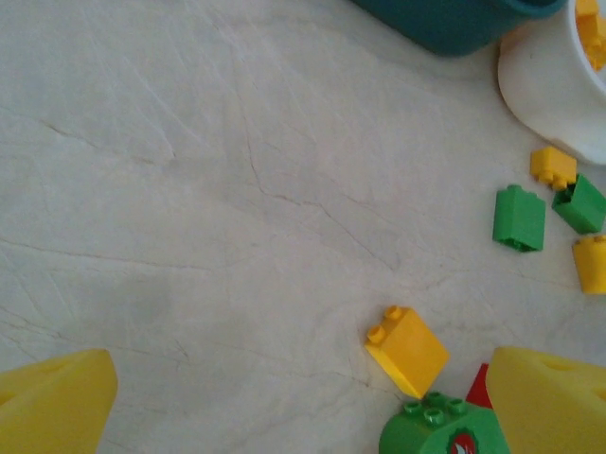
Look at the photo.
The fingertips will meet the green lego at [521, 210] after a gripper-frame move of 6 in right, 1 in down and 7 in forward.
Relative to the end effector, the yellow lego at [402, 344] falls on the right.
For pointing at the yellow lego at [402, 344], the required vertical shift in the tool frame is down.
